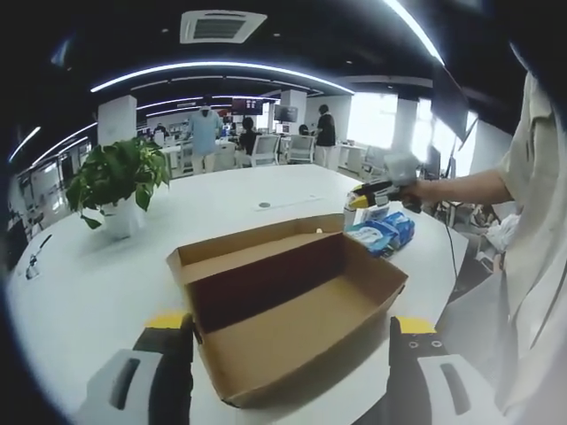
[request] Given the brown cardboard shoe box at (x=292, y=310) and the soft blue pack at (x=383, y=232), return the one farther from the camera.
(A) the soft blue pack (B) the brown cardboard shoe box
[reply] A
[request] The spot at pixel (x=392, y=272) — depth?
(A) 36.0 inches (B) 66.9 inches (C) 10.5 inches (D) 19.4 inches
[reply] C
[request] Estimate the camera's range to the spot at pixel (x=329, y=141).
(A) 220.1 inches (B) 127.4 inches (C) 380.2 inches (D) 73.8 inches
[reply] B
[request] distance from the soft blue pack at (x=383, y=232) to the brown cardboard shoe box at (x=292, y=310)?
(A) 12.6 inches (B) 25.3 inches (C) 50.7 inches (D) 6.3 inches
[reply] A
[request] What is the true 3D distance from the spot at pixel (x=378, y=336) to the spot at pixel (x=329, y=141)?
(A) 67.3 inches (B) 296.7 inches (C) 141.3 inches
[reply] C
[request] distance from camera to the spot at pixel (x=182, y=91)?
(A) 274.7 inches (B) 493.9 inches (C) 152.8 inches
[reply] C
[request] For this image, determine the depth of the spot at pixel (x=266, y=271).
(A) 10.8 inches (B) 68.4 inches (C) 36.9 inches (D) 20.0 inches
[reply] A
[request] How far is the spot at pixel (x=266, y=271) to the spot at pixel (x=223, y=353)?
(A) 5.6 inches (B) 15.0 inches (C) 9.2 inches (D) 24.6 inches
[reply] A
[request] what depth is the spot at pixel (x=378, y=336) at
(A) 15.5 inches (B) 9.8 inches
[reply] B
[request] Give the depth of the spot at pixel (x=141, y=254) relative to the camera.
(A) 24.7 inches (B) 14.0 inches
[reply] B
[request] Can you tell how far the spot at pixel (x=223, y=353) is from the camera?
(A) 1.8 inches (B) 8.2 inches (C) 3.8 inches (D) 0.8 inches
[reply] B
